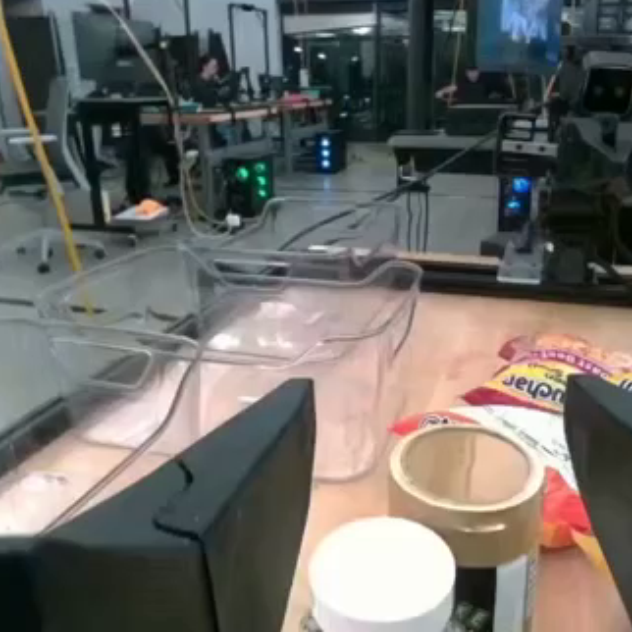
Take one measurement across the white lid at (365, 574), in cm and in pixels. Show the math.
True size ≈ 4.3 cm
Opposite edges: (309, 574), (454, 574)
Size in the image = 454 - 309 = 145 px
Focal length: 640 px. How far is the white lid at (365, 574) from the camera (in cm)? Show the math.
Distance = focal length * true size / size in the image = 640 * 4.3 / 145 = 19.0 cm
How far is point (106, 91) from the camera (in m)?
3.672
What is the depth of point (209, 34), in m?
4.896
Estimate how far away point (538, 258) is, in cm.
81.6
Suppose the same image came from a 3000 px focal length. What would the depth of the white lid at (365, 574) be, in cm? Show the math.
Distance = focal length * true size / size in the image = 3000 * 4.3 / 145 = 89.0 cm
